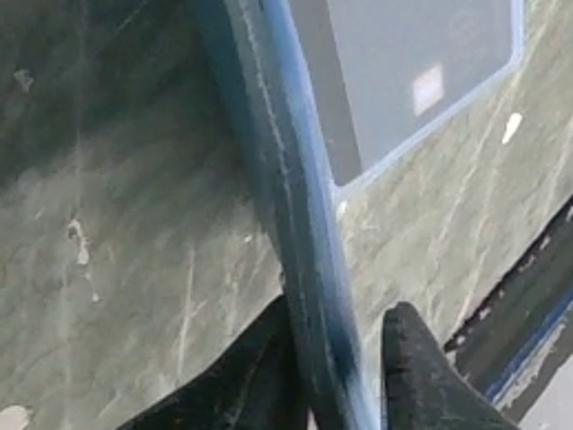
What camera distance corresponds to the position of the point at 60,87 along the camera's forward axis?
0.151 meters

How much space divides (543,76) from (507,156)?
27 millimetres

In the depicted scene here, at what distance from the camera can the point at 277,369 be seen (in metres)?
0.112

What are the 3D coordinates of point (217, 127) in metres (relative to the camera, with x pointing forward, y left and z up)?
(0.184, 0.012, 0.017)

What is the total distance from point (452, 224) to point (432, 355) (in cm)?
17.3

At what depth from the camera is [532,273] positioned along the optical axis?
362mm

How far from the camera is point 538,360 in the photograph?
0.404 m

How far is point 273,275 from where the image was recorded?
0.222 m

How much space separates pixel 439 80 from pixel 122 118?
75 mm

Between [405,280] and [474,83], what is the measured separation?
0.262ft

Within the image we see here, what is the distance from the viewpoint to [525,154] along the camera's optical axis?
11.96 inches

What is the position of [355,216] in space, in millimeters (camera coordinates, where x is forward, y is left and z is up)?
(238, -18, 0)

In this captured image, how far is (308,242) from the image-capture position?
122 millimetres

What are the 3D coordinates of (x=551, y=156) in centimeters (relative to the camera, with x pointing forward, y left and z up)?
(32.4, -9.3, 2.0)

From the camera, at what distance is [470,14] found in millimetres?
200

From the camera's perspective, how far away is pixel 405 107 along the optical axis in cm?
20.3
